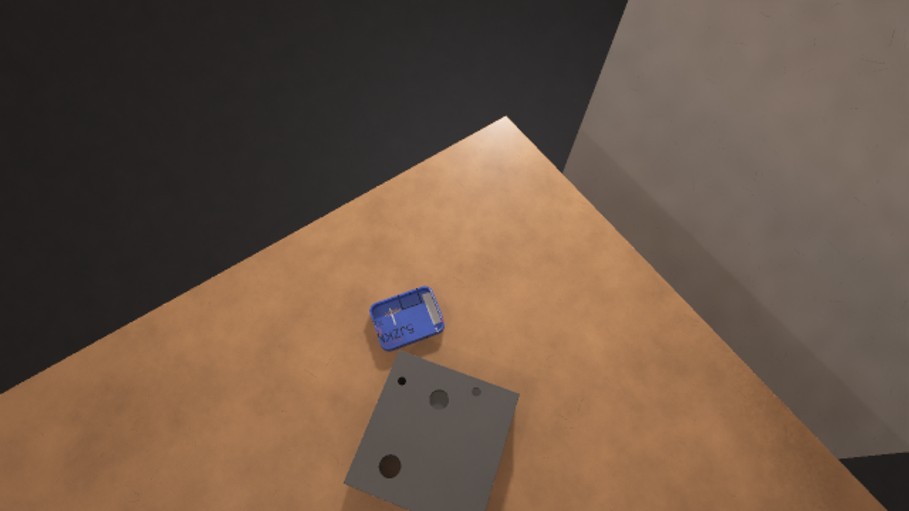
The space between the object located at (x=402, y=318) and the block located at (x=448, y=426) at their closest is 0.01 m.
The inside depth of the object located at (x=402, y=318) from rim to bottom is 0.01 m.
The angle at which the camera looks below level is 64°.
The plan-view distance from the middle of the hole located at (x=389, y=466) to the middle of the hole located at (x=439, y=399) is 0.08 m.
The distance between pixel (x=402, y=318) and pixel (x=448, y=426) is 0.14 m.
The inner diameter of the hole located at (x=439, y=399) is 0.02 m.
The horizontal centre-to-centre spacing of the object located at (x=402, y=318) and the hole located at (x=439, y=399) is 0.11 m.
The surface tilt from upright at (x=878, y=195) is 0°.
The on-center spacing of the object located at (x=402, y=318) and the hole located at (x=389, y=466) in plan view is 0.16 m.
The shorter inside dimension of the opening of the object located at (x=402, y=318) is 0.05 m.
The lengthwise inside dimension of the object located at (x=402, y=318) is 0.07 m.
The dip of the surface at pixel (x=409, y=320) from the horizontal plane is 0°.
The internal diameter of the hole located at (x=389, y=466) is 0.02 m.
